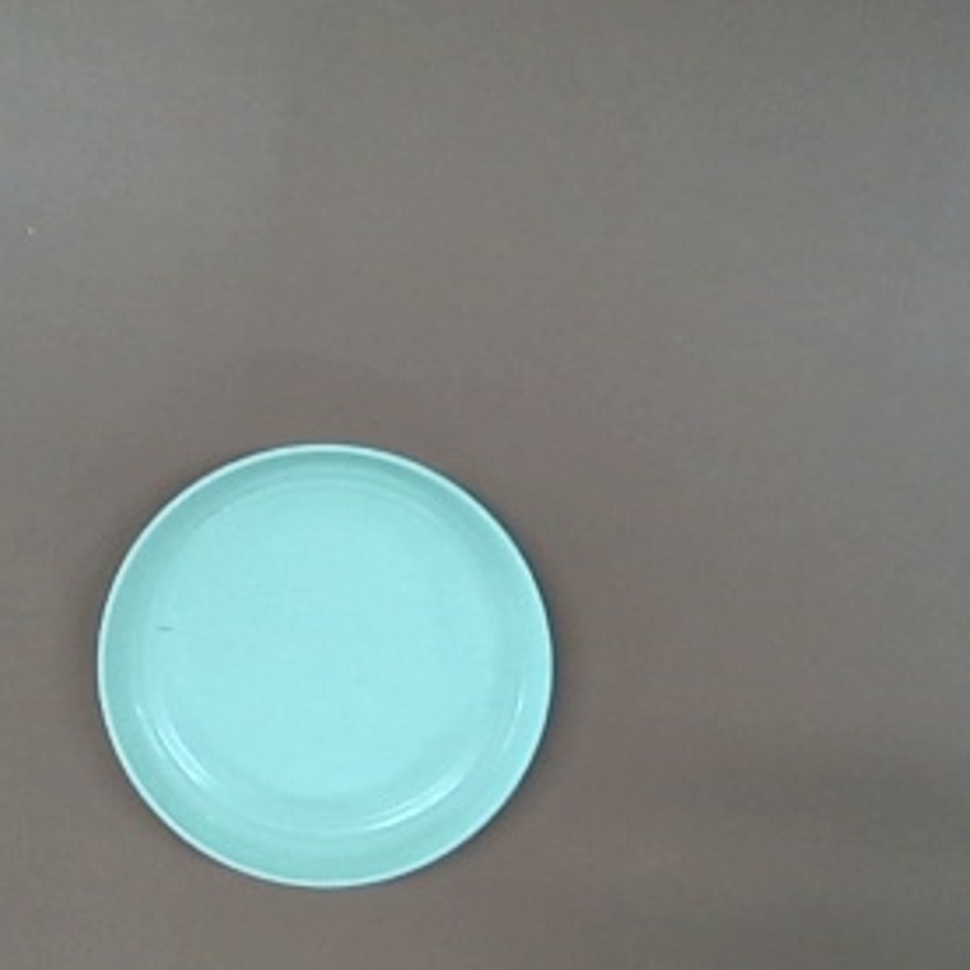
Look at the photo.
Measured across, the blue plate at column 323, row 625 comes to 7.8 inches.
From the viewpoint of this photo, the blue plate at column 323, row 625 is 24.0 inches away.
